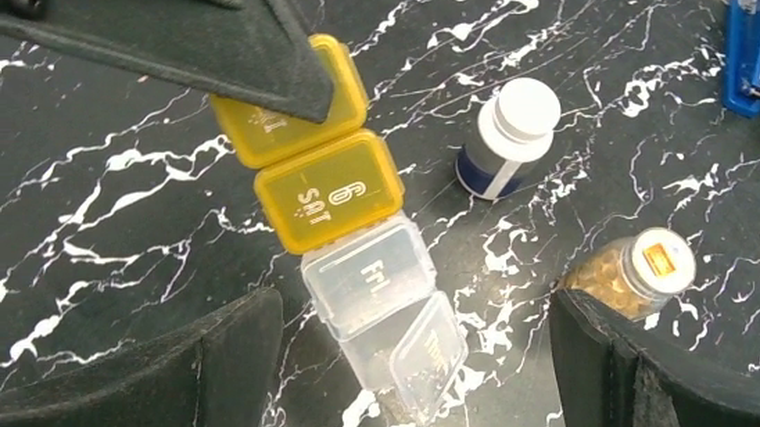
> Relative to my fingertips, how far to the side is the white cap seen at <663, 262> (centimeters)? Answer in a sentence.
The arm's lateral step to align the jaws with the white cap seen at <663, 262> is 13.0 centimeters right.
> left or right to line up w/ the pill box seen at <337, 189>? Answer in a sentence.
To reach the pill box seen at <337, 189>, the hand has to go left.
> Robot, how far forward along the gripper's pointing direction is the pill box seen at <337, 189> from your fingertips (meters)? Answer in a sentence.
In the pointing direction, the distance still to close between the jaws and the pill box seen at <337, 189> is 0.035 meters.
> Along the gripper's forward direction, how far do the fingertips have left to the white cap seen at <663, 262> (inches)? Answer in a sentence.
Moving straight along its axis, the tool tip reaches the level of the white cap seen at <663, 262> after 3.8 inches.
